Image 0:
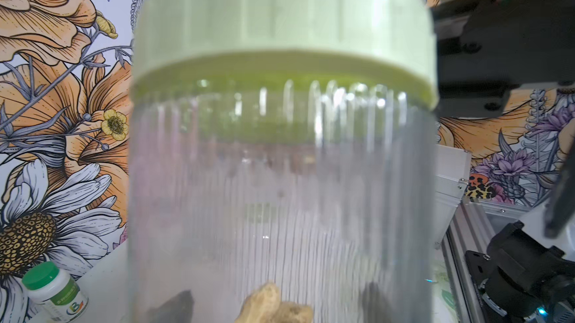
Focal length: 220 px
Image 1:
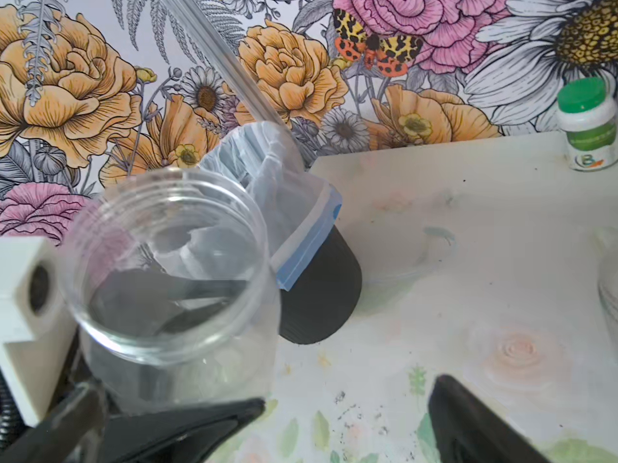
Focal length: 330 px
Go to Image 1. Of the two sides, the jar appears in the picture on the right.
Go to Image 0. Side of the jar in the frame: left.
